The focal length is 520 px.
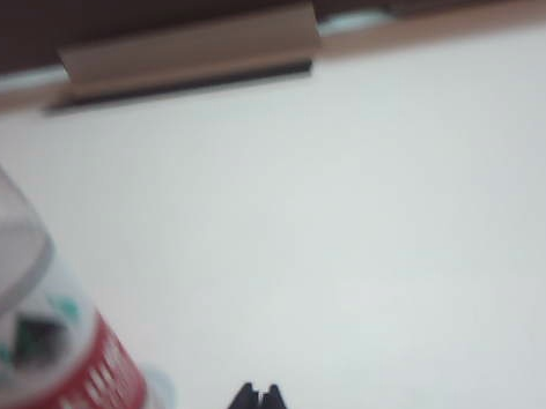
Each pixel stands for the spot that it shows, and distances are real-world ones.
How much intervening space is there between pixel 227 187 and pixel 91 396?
270mm

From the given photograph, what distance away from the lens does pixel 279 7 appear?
67.1cm

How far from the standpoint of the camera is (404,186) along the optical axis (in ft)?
1.242

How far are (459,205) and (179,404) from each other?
0.695 ft

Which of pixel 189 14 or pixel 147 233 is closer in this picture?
pixel 147 233

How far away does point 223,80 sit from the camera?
656 millimetres

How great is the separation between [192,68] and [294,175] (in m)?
0.354

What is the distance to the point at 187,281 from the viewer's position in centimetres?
35.7

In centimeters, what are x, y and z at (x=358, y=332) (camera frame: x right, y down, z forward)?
(4.6, 6.9, 28.1)

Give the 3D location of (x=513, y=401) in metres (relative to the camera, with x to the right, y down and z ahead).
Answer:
(0.106, 0.087, 0.227)

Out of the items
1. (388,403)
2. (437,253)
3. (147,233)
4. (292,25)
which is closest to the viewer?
(388,403)

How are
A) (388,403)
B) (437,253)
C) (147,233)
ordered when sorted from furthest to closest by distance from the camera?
(147,233), (437,253), (388,403)

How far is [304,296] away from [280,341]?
35mm

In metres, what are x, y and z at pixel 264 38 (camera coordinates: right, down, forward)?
(-0.011, -0.212, 0.674)

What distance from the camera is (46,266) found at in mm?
173

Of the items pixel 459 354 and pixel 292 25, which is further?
pixel 292 25

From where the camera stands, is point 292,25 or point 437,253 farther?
point 292,25

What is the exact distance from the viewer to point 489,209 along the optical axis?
13.05 inches

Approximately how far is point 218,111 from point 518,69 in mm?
310

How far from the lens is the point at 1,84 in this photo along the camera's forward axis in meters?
0.881

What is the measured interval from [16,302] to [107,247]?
25.9cm

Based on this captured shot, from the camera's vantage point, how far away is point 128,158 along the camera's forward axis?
1.783 feet

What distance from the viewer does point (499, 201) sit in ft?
1.103
